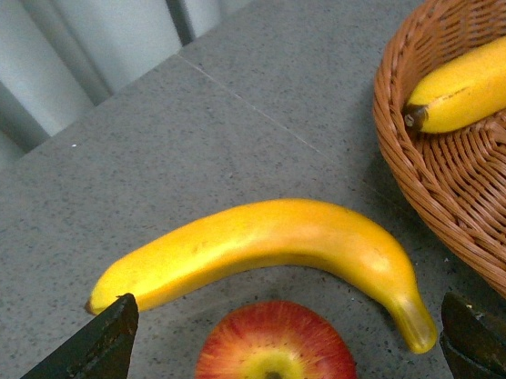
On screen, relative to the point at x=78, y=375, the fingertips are higher.
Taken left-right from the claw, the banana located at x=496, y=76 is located 13.6 centimetres right.
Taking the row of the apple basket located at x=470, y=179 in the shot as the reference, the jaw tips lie below it.
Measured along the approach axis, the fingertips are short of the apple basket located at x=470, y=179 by 13.0 centimetres.
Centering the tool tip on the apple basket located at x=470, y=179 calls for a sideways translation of 12.8 centimetres right.
